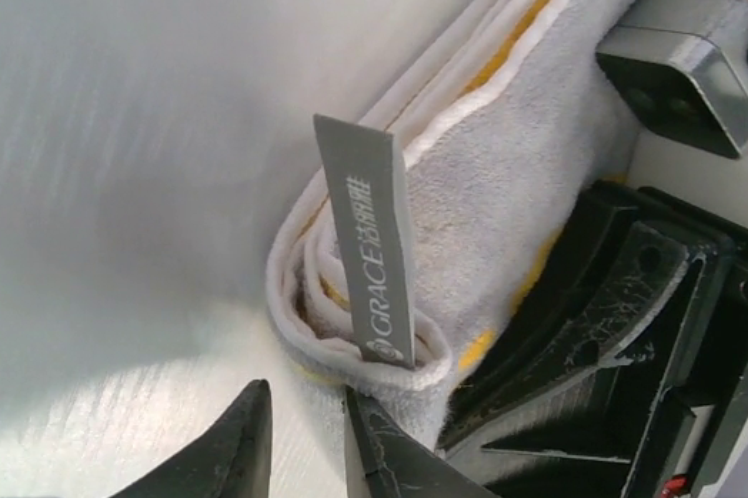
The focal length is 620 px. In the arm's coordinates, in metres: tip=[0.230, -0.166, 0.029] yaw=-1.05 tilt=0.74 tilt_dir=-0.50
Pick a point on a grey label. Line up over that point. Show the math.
Grey label: pixel (374, 249)
Going straight down, the gripper lands at: (255, 355)
Offset right in the image ≈ 0.006 m
Offset up in the image ≈ 0.043 m
Image right, in the arm's axes = (cos(yaw), sin(yaw)) = (cos(-1.05), sin(-1.05)) = (0.498, -0.867)
Image up, in the arm's axes = (-sin(yaw), cos(yaw)) = (0.867, 0.498)
Move = offset right · image right + offset up · image up = 0.006 · (0.498, -0.867) + 0.043 · (0.867, 0.498) = (0.040, 0.016) m
New position = tip + move = (0.230, -0.166) + (0.040, 0.016) = (0.270, -0.150) m
Length of the move = √(0.040² + 0.016²) = 0.043 m
Lined up to begin with (within 0.02 m)? 0.043 ≥ 0.02, so no
